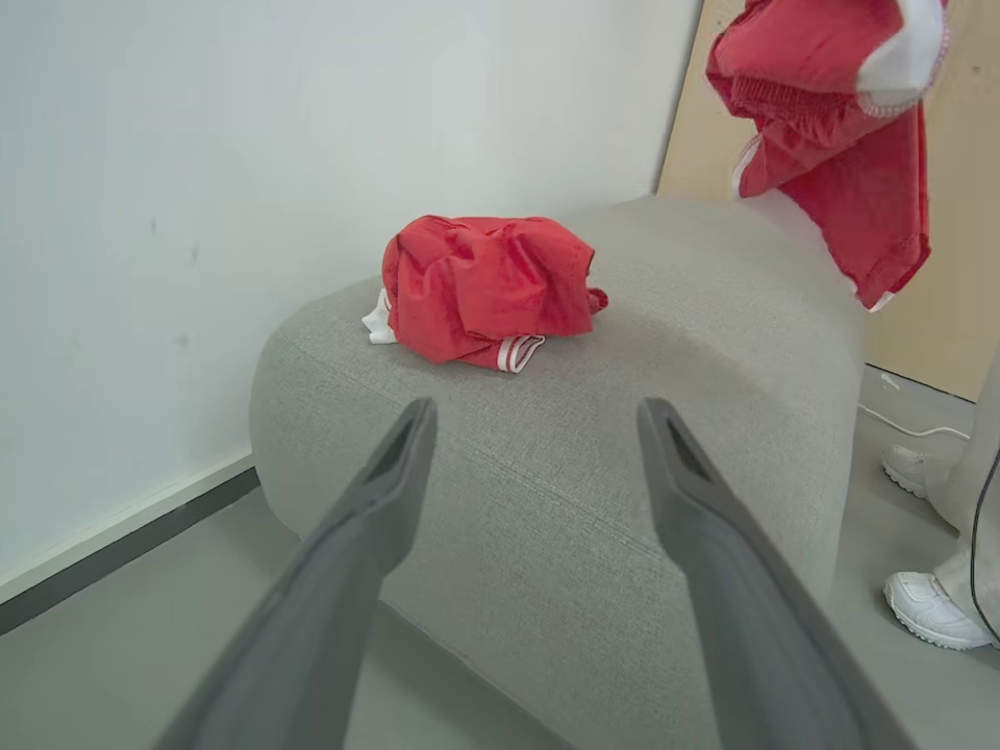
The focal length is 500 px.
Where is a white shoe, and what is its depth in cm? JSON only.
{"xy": [928, 613], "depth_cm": 67.2}
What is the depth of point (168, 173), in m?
0.469
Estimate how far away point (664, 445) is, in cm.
9.9
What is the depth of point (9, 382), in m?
0.423
